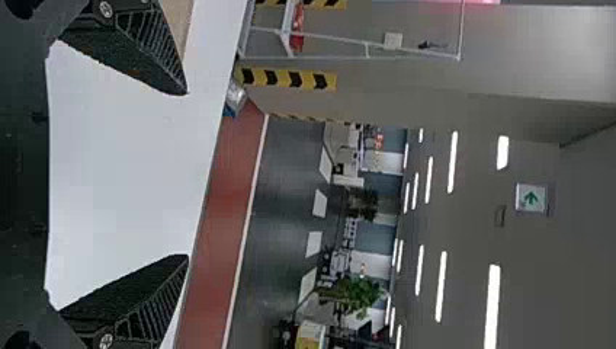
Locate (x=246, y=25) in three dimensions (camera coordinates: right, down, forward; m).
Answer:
(-0.497, -1.104, 2.349)

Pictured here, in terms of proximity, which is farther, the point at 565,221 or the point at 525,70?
the point at 565,221

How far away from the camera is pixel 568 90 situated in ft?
6.464

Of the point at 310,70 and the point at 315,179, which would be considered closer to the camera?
the point at 310,70

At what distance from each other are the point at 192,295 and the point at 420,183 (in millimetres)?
8507

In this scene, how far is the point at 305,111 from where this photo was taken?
2.863m

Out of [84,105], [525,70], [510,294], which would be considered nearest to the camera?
[84,105]

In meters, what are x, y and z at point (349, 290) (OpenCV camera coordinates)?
(1.034, 3.296, 8.873)

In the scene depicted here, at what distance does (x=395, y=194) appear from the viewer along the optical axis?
1428.1cm

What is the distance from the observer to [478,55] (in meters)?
2.112

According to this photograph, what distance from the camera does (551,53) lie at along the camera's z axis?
2036 mm

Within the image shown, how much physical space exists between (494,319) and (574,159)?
6.635ft

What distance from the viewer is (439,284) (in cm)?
607.5

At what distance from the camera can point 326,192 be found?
322.74 inches

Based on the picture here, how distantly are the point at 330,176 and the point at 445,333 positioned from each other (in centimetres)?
461.9

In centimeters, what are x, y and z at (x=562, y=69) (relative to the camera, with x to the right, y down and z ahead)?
(160.3, -66.6, 200.1)

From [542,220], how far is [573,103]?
1288 mm

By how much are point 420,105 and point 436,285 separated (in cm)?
515.7

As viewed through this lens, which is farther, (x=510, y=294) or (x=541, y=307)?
(x=510, y=294)

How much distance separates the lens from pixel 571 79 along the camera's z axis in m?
1.980

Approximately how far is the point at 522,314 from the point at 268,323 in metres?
3.091

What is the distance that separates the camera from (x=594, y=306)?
210.5 centimetres

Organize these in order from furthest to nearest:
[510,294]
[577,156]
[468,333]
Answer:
[468,333]
[510,294]
[577,156]
